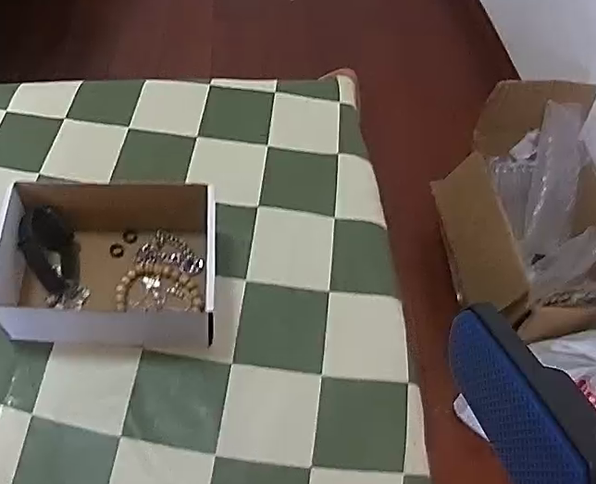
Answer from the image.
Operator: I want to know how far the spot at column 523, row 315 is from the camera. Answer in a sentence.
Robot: The spot at column 523, row 315 is at a depth of 86.0 cm.
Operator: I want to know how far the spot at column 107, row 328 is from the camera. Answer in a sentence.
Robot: The spot at column 107, row 328 is at a depth of 43.4 cm.
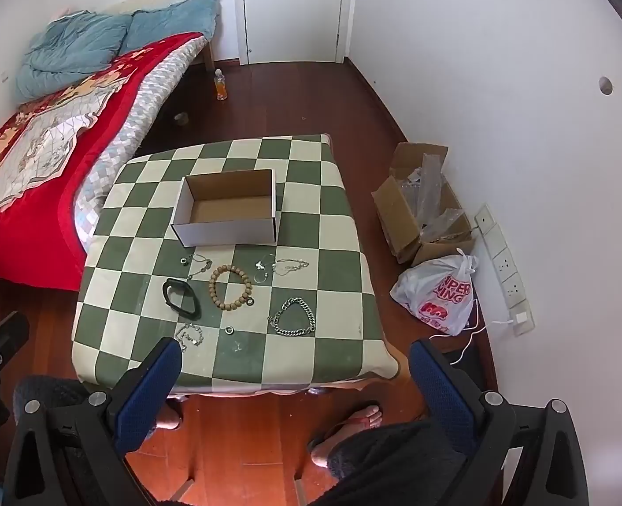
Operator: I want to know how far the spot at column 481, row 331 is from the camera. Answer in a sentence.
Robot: The spot at column 481, row 331 is at a depth of 81.8 cm.
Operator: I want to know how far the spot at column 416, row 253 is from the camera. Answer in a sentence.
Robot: The spot at column 416, row 253 is at a depth of 90.1 cm.
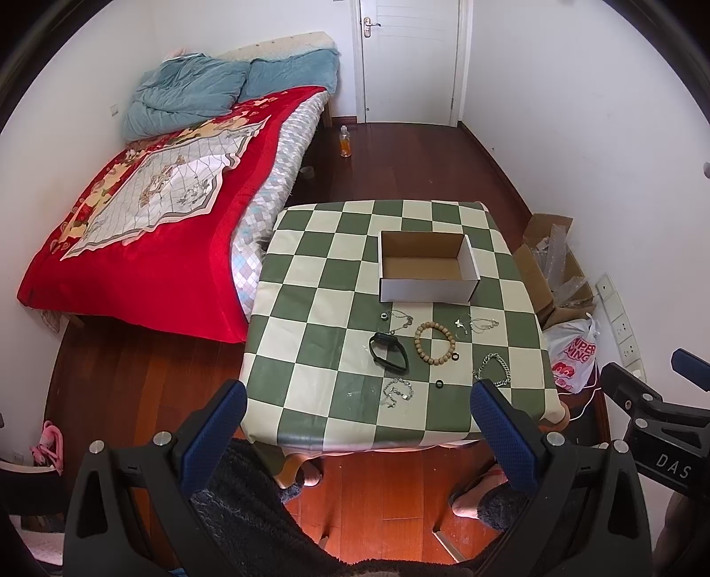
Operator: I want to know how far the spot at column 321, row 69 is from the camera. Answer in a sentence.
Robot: The spot at column 321, row 69 is at a depth of 146.6 cm.
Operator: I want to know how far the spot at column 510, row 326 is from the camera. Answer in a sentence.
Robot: The spot at column 510, row 326 is at a depth of 47.3 cm.
